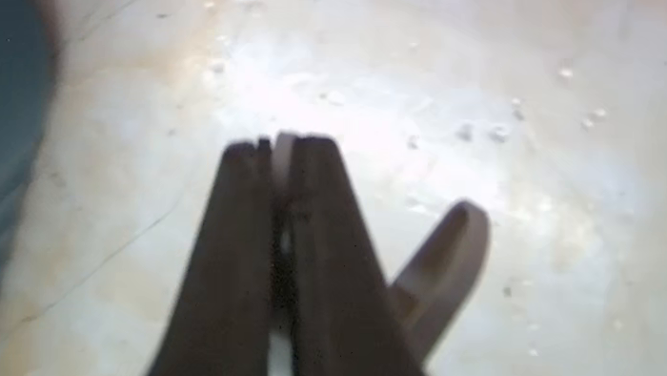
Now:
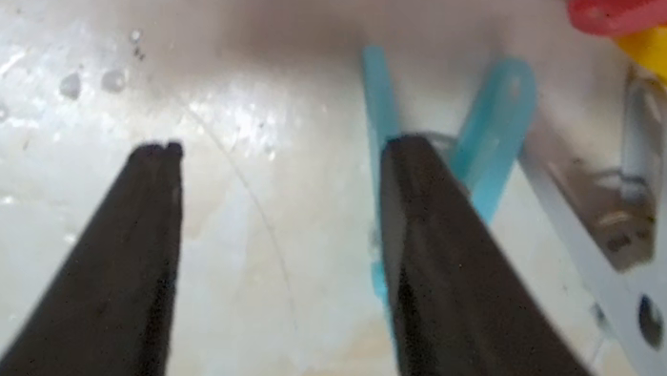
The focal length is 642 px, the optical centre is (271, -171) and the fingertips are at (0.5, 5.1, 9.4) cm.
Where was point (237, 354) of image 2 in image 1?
out of view
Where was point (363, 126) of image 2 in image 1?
out of view
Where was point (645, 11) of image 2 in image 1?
out of view
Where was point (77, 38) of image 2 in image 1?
[471, 96]
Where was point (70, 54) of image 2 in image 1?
[466, 107]
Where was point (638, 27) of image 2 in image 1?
out of view
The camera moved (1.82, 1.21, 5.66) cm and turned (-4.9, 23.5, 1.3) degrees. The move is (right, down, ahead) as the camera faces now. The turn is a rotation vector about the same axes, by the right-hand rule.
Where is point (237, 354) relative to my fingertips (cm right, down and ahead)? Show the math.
Match in image 1: out of view, so can't triangulate
Depth by eye ≈ 13.1 cm
Right of the camera ≈ -0.7 cm
Down from the camera ≈ 10.0 cm
From the fingertips = (right, down, depth) − fingertips = (-0.7, 10.0, 13.1) − (0.5, 5.1, 9.4) = (-1.2, 4.9, 3.7) cm
If I closed now, would that point be between the fingertips? no
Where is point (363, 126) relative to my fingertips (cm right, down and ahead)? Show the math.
Match in image 1: out of view, so can't triangulate
Depth by eye ≈ 12.6 cm
Right of the camera ≈ 1.8 cm
Down from the camera ≈ 5.4 cm
From the fingertips = (right, down, depth) − fingertips = (1.8, 5.4, 12.6) − (0.5, 5.1, 9.4) = (1.3, 0.3, 3.2) cm
If I closed now, would that point be between the fingertips? no
